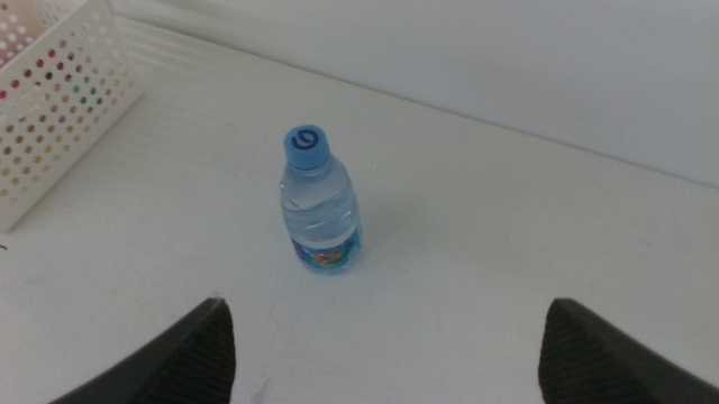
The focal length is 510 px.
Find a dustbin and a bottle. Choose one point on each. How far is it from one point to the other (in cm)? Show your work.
Dustbin: at (56, 101), depth ≈ 51.9 cm
Bottle: at (318, 202), depth ≈ 39.3 cm
Difference in the image plane ≈ 29.4 cm
Depth difference = 51.9 - 39.3 = 12.6 cm
Total distance = sqrt(difference in the image plane^2 + depth difference^2) = sqrt(29.4^2 + 12.6^2) = 32.0 cm
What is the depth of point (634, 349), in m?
0.091
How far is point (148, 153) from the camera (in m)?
0.581
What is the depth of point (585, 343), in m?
0.097
